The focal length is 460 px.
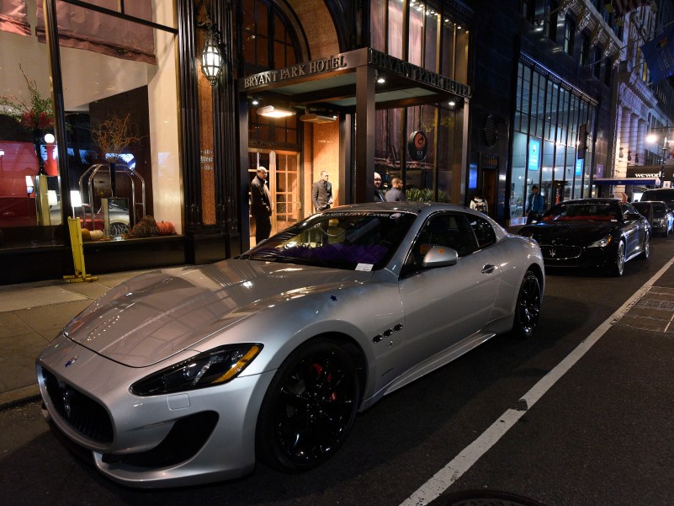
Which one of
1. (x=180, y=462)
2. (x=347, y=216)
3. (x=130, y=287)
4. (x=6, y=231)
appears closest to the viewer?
(x=180, y=462)

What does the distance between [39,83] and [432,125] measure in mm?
11693

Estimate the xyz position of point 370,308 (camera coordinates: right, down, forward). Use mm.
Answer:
(215, 355, 2912)

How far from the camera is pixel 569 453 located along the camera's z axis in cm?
281

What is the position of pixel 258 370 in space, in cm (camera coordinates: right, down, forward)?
(-39, 58, 228)

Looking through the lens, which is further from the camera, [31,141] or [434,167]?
[434,167]

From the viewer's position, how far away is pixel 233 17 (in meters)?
9.53

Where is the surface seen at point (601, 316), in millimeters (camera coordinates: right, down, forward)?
(3481, 843, 5982)

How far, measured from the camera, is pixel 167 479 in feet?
6.94

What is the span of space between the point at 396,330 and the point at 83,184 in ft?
24.2

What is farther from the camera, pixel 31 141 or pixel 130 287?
pixel 31 141

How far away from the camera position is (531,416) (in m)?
3.29

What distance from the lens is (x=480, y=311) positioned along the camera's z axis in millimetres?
4075

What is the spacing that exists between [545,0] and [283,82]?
1843 centimetres

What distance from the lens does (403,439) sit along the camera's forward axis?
118 inches

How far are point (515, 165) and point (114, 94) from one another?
17.0m

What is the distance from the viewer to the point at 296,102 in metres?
10.6

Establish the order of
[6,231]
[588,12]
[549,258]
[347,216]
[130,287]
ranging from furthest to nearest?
[588,12] > [549,258] > [6,231] > [347,216] > [130,287]

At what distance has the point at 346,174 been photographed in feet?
41.3

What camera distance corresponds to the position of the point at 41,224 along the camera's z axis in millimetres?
7671

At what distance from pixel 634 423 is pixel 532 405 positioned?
2.19ft

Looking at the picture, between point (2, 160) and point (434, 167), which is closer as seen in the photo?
point (2, 160)

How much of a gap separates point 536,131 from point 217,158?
60.8 feet
